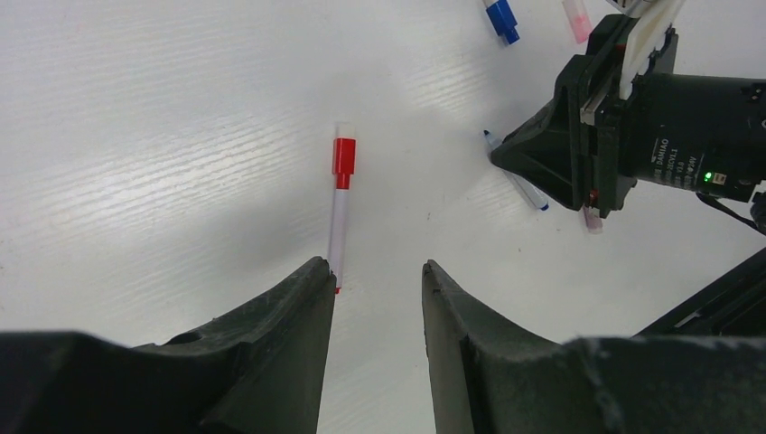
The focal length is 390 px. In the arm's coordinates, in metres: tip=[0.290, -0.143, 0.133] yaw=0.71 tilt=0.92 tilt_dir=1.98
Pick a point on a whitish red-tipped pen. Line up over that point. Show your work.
Whitish red-tipped pen: pixel (339, 227)
Spot straight below the gripper: (318, 241)
Error right in the picture ≈ 0.014 m
Error up in the picture ≈ 0.010 m
Picture right, in the arm's axes = (cos(yaw), sin(yaw)) = (cos(0.71), sin(0.71)) = (0.758, 0.652)
Picture up, in the arm's axes = (-sin(yaw), cos(yaw)) = (-0.652, 0.758)
Move = error right × picture right + error up × picture up = 0.014 × (0.758, 0.652) + 0.010 × (-0.652, 0.758) = (0.004, 0.017) m
Goal = tip + move = (0.290, -0.143) + (0.004, 0.017) = (0.294, -0.126) m
Distance to move = √(0.004² + 0.017²) = 0.017 m
Already lined up (within 0.02 m)? 0.017 < 0.02, so yes
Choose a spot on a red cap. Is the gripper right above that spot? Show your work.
Red cap: pixel (344, 163)
Spot straight below the gripper: (318, 241)
Error right in the picture ≈ 0.016 m
Error up in the picture ≈ 0.052 m
Picture right, in the arm's axes = (cos(yaw), sin(yaw)) = (cos(0.71), sin(0.71)) = (0.758, 0.652)
Picture up, in the arm's axes = (-sin(yaw), cos(yaw)) = (-0.652, 0.758)
Move = error right × picture right + error up × picture up = 0.016 × (0.758, 0.652) + 0.052 × (-0.652, 0.758) = (-0.022, 0.050) m
Goal = tip + move = (0.290, -0.143) + (-0.022, 0.050) = (0.268, -0.093) m
Distance to move = √((-0.022)² + 0.050²) = 0.055 m
Lined up (within 0.02 m)? 0.055 ≥ 0.02, so no
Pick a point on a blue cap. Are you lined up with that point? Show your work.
Blue cap: pixel (501, 19)
Spot straight below the gripper: (318, 241)
Error right in the picture ≈ 0.139 m
Error up in the picture ≈ 0.168 m
Picture right, in the arm's axes = (cos(yaw), sin(yaw)) = (cos(0.71), sin(0.71)) = (0.758, 0.652)
Picture up, in the arm's axes = (-sin(yaw), cos(yaw)) = (-0.652, 0.758)
Move = error right × picture right + error up × picture up = 0.139 × (0.758, 0.652) + 0.168 × (-0.652, 0.758) = (-0.004, 0.218) m
Goal = tip + move = (0.290, -0.143) + (-0.004, 0.218) = (0.286, 0.075) m
Distance to move = √((-0.004)² + 0.218²) = 0.218 m
Lined up (within 0.02 m)? 0.218 ≥ 0.02, so no
